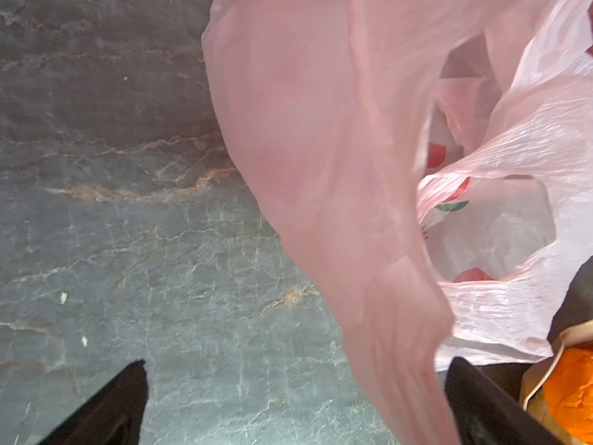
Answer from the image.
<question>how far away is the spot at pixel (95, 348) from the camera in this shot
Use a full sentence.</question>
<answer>The camera is separated from the spot at pixel (95, 348) by 19.9 cm.</answer>
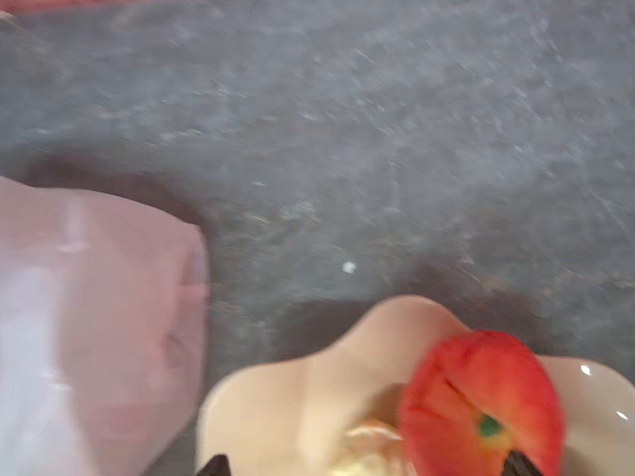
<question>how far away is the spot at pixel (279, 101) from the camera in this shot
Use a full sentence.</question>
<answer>The camera is separated from the spot at pixel (279, 101) by 34.0 cm.</answer>
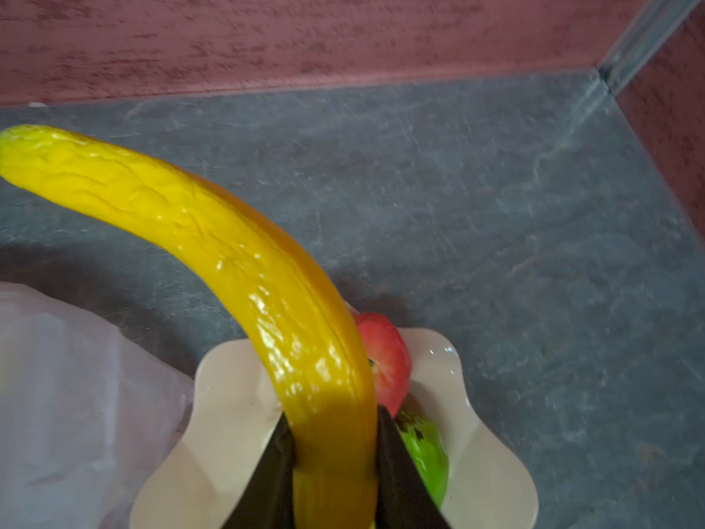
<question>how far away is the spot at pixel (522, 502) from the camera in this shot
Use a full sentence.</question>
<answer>The camera is separated from the spot at pixel (522, 502) by 19.9 cm.</answer>
